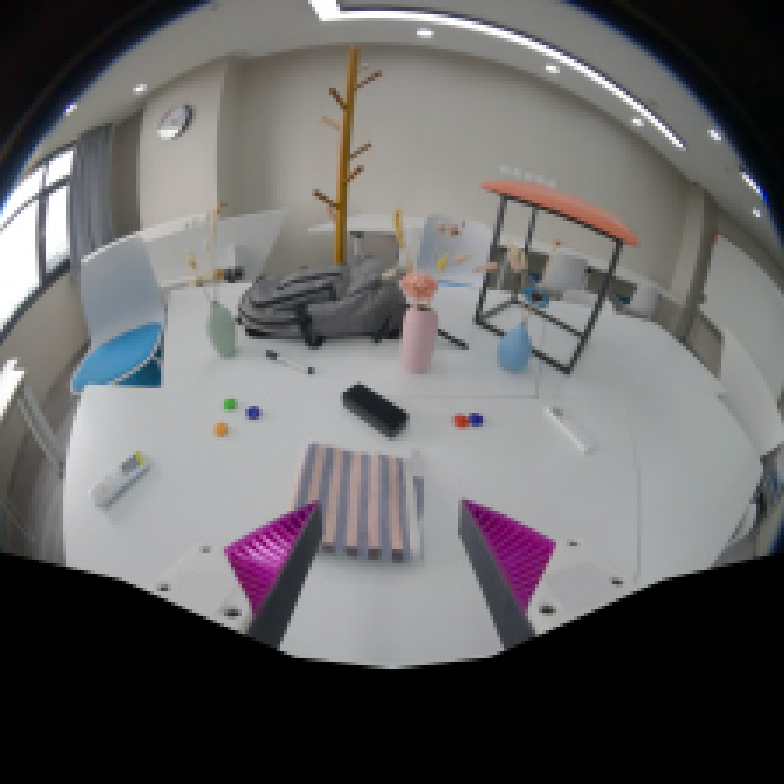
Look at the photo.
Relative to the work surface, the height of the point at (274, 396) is 0 millimetres.
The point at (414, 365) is 22 millimetres above the work surface.
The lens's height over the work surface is 427 millimetres.
